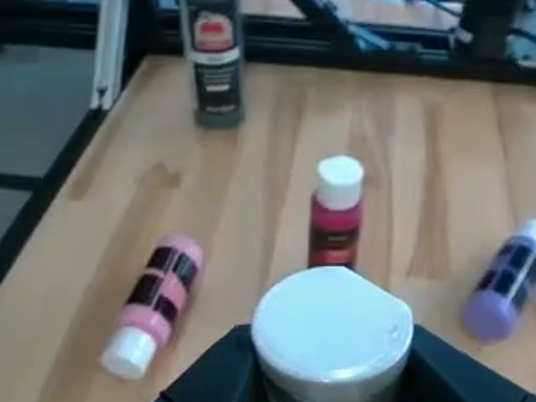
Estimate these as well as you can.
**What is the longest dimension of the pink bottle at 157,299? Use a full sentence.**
The estimate for the length of the pink bottle at 157,299 is 4.0in.

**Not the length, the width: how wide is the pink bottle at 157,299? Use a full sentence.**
The pink bottle at 157,299 measures 1.2in across.

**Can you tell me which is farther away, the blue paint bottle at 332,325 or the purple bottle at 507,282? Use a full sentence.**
Given the blue paint bottle at 332,325 and the purple bottle at 507,282, the farther one from the lens is the purple bottle.

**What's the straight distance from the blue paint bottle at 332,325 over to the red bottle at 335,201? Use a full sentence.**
The blue paint bottle at 332,325 and the red bottle at 335,201 are 9.6in apart.

